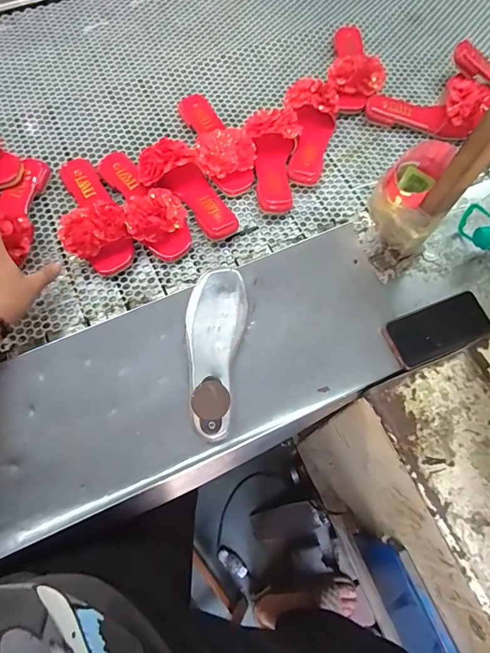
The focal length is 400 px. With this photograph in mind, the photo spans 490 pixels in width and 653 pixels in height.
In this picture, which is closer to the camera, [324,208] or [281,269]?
[281,269]

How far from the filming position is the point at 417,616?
1.016m

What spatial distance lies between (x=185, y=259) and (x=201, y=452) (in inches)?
12.56

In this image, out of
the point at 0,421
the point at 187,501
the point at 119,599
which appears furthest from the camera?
the point at 187,501

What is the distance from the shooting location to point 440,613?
59.2 centimetres

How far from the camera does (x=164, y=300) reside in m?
0.587

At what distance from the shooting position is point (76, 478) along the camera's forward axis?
0.532 meters

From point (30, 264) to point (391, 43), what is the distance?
92.3 centimetres

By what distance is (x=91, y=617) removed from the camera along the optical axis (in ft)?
1.254

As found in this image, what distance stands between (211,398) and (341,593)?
860mm

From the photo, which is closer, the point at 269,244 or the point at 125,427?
the point at 125,427

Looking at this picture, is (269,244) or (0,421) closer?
(0,421)

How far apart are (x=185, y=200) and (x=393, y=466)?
551 mm

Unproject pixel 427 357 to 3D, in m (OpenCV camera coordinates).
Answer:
(0.268, 0.046, 0.586)

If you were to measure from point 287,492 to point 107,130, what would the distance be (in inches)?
42.97

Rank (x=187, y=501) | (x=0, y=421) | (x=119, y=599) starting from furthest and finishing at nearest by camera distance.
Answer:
(x=187, y=501), (x=0, y=421), (x=119, y=599)

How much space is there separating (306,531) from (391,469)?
638mm

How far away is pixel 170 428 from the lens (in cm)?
55.0

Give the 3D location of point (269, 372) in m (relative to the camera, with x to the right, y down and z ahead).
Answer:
(0.036, 0.067, 0.580)

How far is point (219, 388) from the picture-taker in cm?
47.4

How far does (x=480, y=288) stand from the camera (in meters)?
0.638

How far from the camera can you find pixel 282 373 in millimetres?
581

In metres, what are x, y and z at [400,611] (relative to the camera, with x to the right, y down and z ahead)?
(0.401, 0.737, 1.033)
